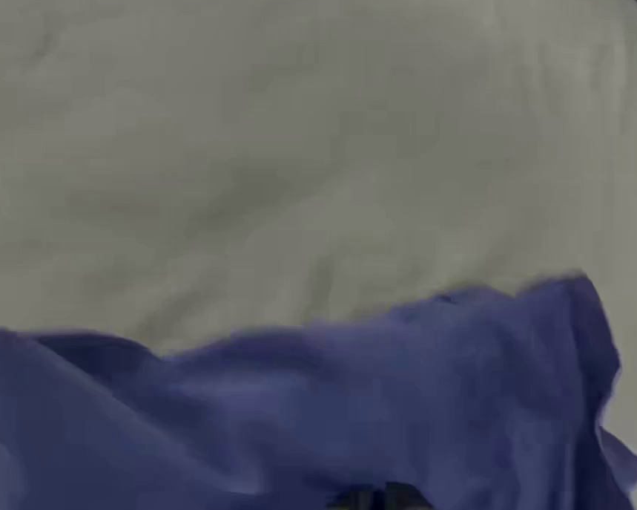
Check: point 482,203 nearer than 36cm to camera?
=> Yes.
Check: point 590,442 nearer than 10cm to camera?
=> No.
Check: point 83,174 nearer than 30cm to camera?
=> Yes.
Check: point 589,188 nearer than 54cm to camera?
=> Yes.
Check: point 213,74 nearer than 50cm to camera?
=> Yes.
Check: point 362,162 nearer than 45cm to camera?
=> Yes.
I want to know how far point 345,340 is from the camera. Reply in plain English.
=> From the lens, point 345,340 is about 17.7cm away.
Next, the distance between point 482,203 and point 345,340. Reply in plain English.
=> Measured point to point, point 482,203 and point 345,340 are 12.2cm apart.
